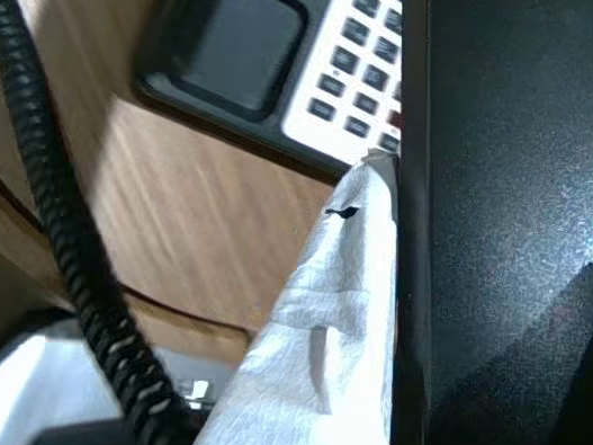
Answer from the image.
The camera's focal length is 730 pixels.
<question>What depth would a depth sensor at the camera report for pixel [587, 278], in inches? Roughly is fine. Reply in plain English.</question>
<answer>I'd estimate 4 inches.</answer>
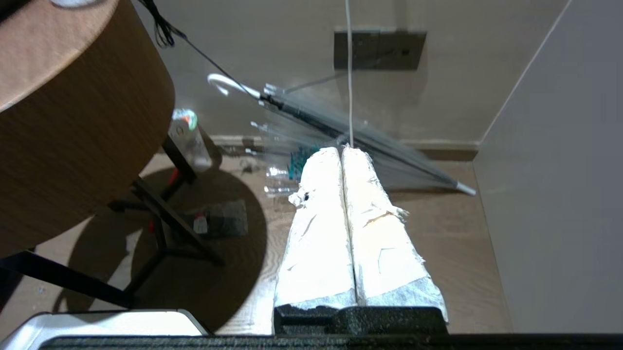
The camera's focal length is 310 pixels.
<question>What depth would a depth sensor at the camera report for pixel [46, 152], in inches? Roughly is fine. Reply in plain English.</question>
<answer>I'd estimate 12 inches.</answer>
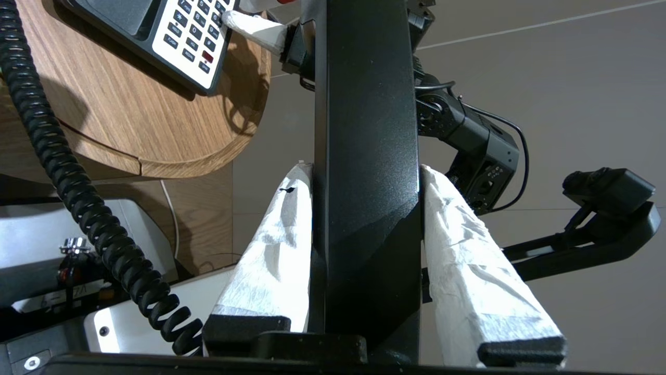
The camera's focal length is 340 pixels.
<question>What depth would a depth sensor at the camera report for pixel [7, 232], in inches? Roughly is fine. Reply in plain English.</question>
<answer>I'd estimate 19 inches.</answer>
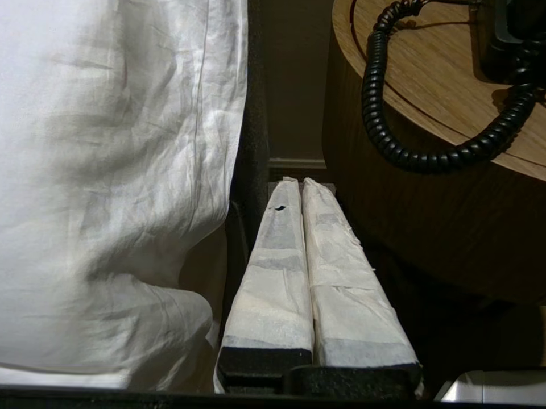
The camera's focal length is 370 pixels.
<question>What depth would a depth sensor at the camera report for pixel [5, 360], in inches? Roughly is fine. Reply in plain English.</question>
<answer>I'd estimate 7 inches.</answer>
